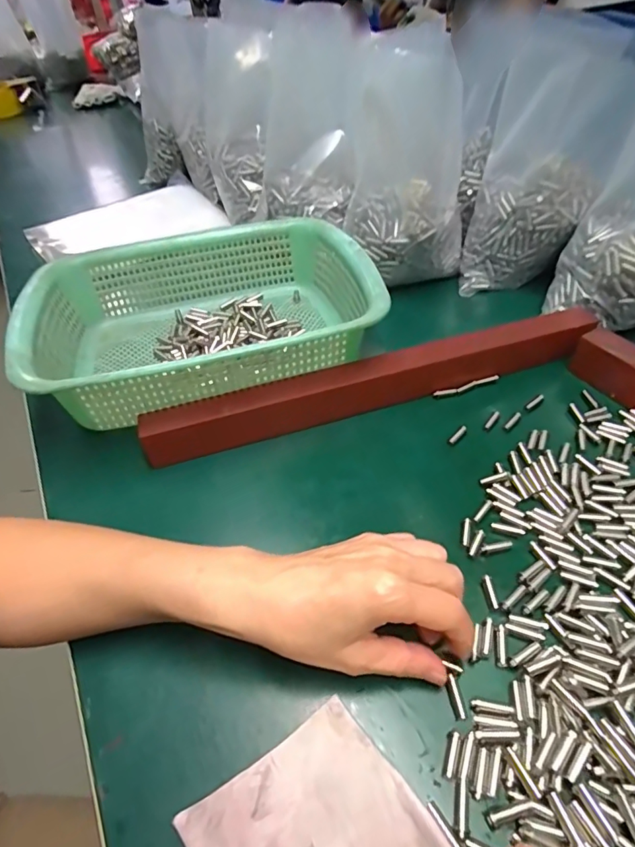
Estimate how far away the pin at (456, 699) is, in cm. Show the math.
Edges: (448, 673), (462, 720)
Physical size ≈ 2.6 cm
Size in the image = √((462 - 448)² + (720 - 673)²) = 49 px
Focal length ≈ 470 px
Distance from the camera = focal length × physical size / size in the image = 470 × 2.6 / 49 = 24.9 cm
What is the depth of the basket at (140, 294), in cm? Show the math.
Edges: (4, 364), (385, 284)
Physical size ≈ 36.1 cm
Size in the image = √((385 - 4)² + (364 - 284)²) = 389 px
Distance from the camera = focal length × physical size / size in the image = 470 × 36.1 / 389 = 43.6 cm
